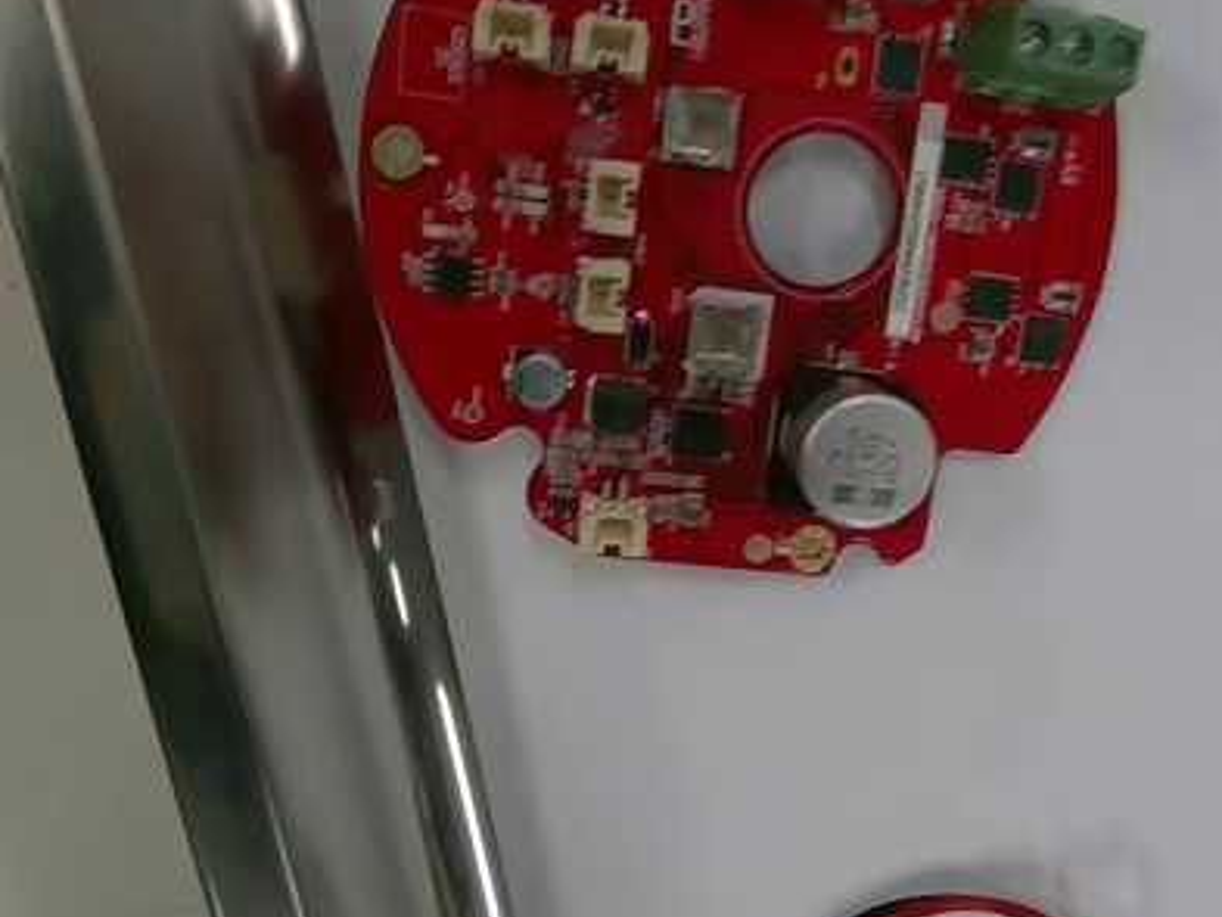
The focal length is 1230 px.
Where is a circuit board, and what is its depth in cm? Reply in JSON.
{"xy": [558, 163], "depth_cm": 14.1}
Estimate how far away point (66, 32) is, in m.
0.12
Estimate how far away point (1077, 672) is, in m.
0.17
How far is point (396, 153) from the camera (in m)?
0.14
